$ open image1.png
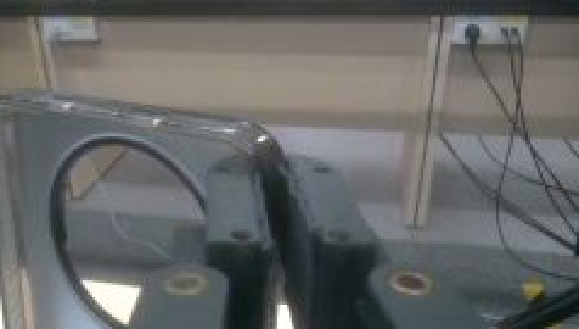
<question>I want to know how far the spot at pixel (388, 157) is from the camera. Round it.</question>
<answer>Roughly 2.2 metres.</answer>
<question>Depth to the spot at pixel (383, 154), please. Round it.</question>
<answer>Close to 2.2 metres.</answer>
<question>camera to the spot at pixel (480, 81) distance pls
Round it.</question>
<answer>The depth is 1.5 metres.</answer>
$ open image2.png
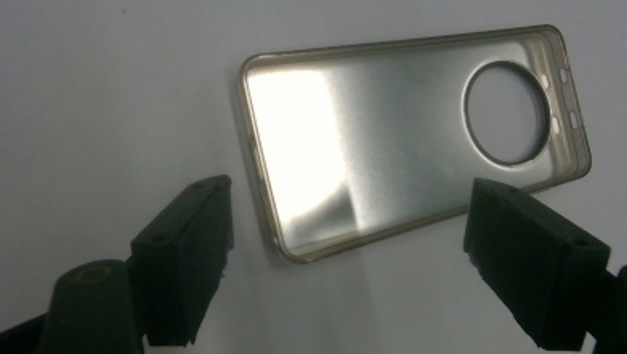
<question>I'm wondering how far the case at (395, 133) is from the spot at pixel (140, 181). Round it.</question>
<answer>They're about 0.1 metres apart.</answer>
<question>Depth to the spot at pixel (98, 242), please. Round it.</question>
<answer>Maybe 0.1 metres.</answer>
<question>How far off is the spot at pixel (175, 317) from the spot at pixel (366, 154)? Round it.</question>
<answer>Estimated: 0.1 metres.</answer>
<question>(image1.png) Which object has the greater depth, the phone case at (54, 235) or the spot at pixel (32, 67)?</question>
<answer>The spot at pixel (32, 67) is further.</answer>
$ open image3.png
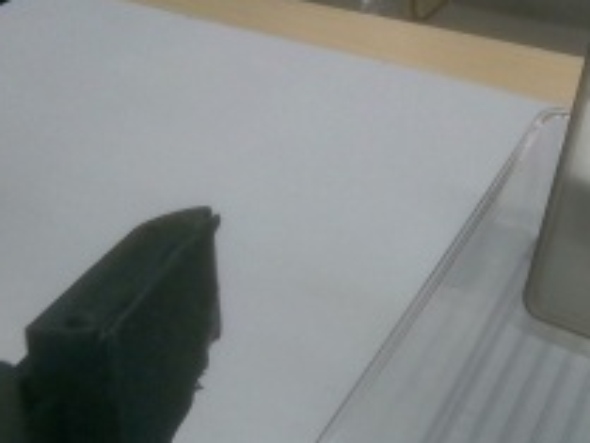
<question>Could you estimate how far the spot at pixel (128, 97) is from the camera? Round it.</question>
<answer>Approximately 0.5 metres.</answer>
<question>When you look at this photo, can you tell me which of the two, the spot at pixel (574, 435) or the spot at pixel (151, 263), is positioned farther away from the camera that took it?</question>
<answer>The spot at pixel (574, 435).</answer>
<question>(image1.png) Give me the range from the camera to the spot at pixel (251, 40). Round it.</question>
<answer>Looks like 1.5 metres.</answer>
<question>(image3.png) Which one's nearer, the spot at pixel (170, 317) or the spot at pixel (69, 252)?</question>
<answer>The spot at pixel (170, 317) is nearer the lens.</answer>
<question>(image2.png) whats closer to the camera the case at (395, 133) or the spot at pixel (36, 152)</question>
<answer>The nearer one is the spot at pixel (36, 152).</answer>
